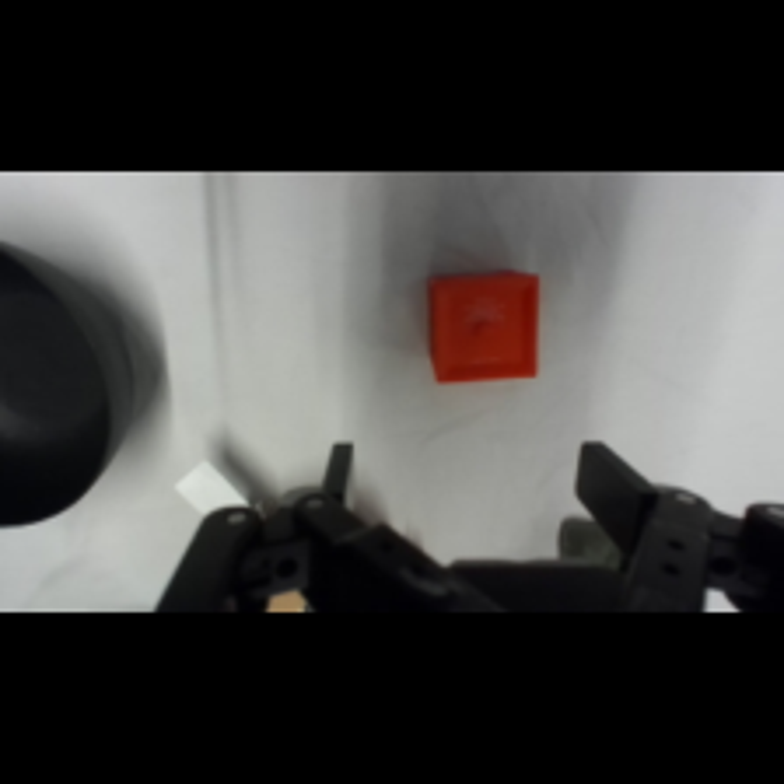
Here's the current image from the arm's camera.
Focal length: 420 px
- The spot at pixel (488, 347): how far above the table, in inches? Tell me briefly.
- Its height is 1.9 inches.
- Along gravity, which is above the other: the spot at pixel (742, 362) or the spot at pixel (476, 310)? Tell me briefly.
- The spot at pixel (476, 310) is higher.
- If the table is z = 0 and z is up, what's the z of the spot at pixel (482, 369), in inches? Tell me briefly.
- It's 1.9 inches up.
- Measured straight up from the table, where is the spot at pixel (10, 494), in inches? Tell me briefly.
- Its height is 1.5 inches.
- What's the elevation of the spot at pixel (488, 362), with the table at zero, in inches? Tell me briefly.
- It's 1.9 inches up.
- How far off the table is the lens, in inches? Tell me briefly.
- It's 10.9 inches up.
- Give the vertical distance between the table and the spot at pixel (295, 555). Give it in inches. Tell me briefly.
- It's 7.5 inches up.
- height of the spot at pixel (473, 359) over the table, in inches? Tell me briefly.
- Its height is 1.9 inches.
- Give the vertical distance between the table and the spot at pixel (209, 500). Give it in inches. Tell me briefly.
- It's 1.5 inches up.
